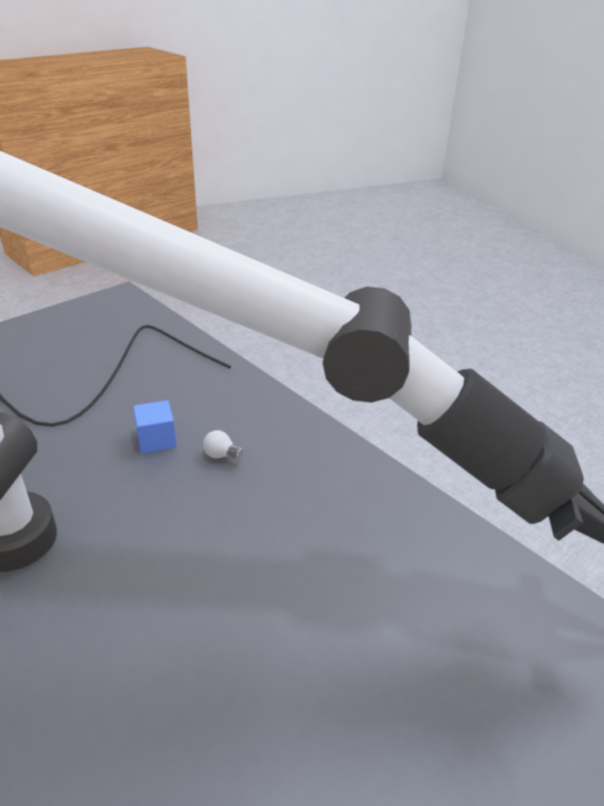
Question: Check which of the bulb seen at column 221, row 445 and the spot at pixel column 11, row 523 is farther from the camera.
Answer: The bulb seen at column 221, row 445 is farther.

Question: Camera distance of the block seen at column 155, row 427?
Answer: 0.73m from the camera.

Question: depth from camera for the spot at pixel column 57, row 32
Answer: 2.95m or so.

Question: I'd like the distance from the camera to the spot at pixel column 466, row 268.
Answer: It's about 3.10m away.

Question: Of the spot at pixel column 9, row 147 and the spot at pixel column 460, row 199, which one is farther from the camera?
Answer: The spot at pixel column 460, row 199 is further.

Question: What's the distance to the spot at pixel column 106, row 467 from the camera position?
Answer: 0.72m, roughly.

